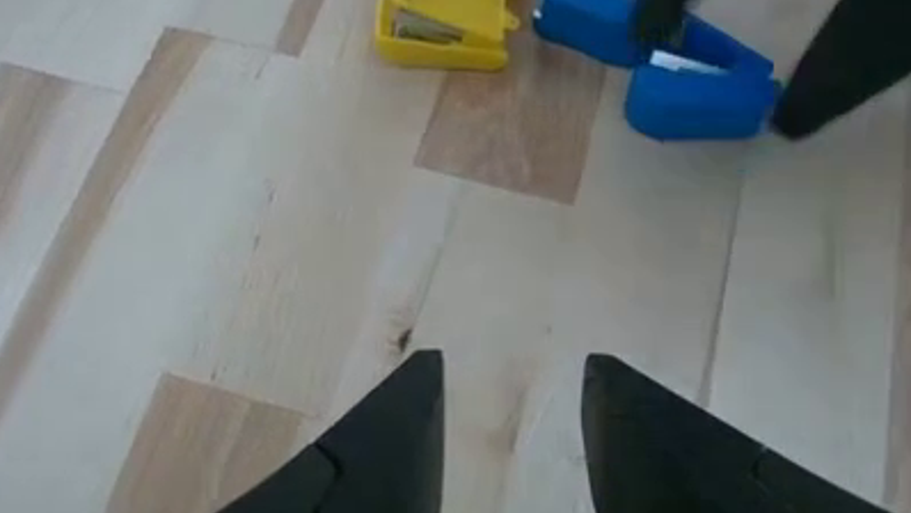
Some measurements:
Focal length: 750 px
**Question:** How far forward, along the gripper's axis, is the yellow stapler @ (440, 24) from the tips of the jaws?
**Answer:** 12.1 cm

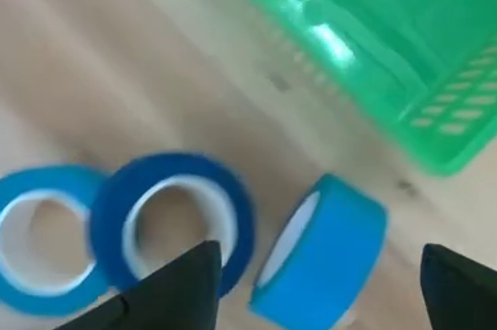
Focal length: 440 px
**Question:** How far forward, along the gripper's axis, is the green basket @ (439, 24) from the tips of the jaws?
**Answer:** 11.1 cm

